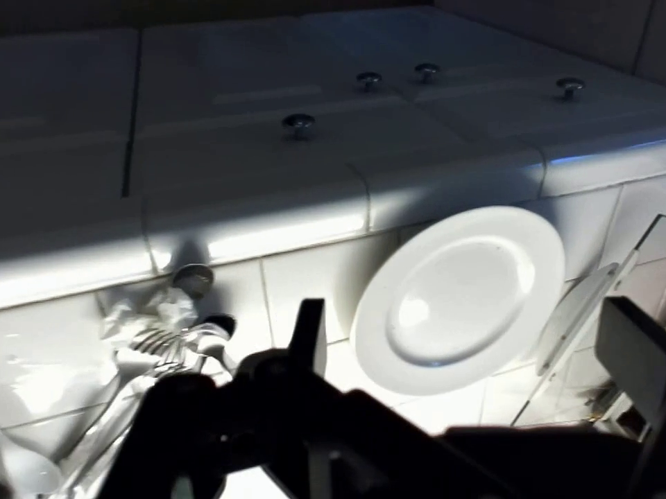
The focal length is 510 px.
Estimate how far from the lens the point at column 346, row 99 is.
Approx. 22.7 inches.
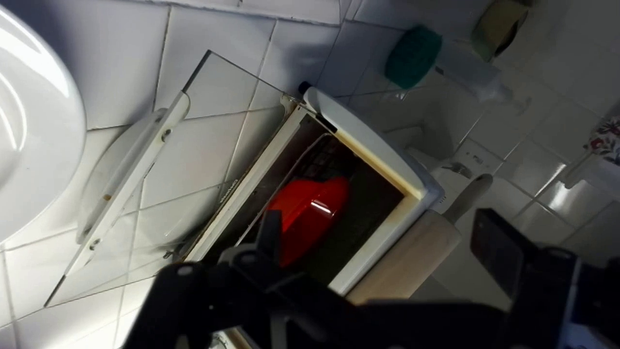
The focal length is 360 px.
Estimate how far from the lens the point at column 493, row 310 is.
Approx. 3.7 inches.
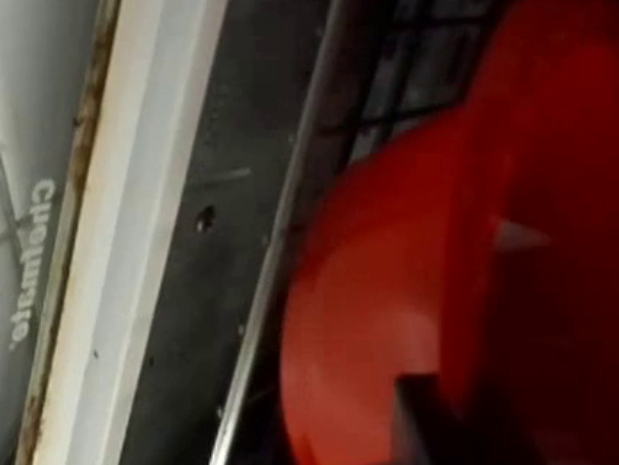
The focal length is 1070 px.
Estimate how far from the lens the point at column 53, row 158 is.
Approx. 9.7 inches.
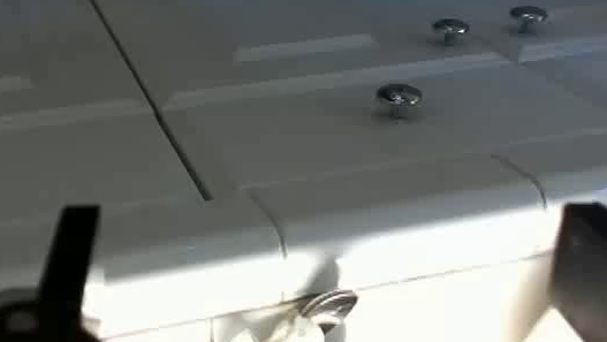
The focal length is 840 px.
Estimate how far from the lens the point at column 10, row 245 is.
Approx. 17.5 inches.
